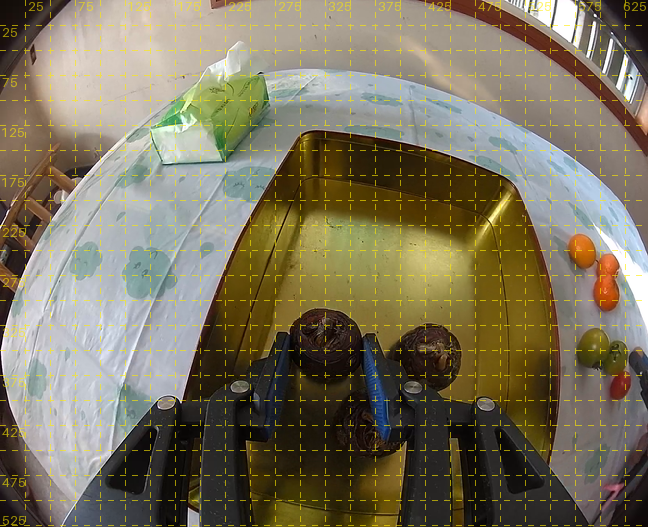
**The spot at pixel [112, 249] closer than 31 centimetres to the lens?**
Yes

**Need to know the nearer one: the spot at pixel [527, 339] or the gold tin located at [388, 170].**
The spot at pixel [527, 339] sits closer.

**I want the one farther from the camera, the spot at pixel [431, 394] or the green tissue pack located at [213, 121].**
The green tissue pack located at [213, 121] lies farther out.

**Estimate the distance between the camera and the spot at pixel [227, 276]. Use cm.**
It's roughly 10.5 centimetres from the lens.

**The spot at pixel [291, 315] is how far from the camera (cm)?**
It's about 14.7 centimetres away.

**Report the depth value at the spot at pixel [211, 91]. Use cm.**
Roughly 19.4 centimetres from the viewpoint.

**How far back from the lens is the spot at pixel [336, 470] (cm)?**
About 10.4 centimetres from the camera.

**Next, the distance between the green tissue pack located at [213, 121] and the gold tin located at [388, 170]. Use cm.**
That's roughly 16.9 centimetres.

